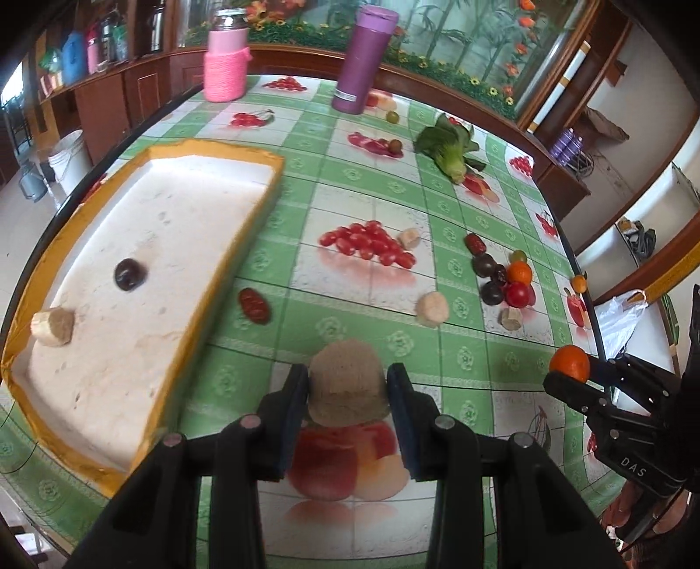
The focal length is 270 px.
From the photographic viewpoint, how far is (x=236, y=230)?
221 millimetres

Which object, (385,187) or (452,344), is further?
(385,187)

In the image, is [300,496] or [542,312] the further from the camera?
[542,312]

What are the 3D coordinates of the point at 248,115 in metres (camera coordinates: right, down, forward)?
(-0.153, -0.290, 0.327)

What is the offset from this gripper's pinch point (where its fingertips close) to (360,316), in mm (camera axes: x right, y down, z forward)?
(12, -22, 85)

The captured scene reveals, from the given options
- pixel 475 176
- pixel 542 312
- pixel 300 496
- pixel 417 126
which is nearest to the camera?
pixel 300 496

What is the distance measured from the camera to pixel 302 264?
0.734 ft

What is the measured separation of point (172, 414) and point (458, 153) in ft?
1.50

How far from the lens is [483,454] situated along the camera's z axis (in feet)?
0.21

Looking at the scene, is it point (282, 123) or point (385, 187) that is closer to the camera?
point (385, 187)

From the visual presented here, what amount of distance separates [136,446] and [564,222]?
78.24 inches

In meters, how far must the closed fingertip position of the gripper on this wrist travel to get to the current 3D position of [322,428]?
0.07

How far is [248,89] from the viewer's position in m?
0.38

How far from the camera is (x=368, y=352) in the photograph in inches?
4.78

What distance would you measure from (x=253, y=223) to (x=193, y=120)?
30.2 centimetres

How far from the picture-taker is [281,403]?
8.8 centimetres

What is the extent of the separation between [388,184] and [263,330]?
234 mm

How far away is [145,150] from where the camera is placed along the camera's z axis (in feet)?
0.68

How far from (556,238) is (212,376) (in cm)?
60.2

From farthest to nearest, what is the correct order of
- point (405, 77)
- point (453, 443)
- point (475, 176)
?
point (405, 77)
point (475, 176)
point (453, 443)

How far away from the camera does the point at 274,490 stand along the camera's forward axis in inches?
5.45

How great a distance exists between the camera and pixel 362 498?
14.9cm

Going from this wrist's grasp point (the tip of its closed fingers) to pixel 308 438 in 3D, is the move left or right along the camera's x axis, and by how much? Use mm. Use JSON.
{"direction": "left", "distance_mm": 25}

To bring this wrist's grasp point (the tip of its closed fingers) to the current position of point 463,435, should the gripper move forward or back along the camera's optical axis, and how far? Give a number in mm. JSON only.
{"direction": "back", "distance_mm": 63}

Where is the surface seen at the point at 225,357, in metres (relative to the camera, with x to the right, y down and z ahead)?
(-0.085, 0.039, 0.172)

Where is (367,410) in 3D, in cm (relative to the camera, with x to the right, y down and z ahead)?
(1.0, 5.0, 11.7)

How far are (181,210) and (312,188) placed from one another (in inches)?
5.54
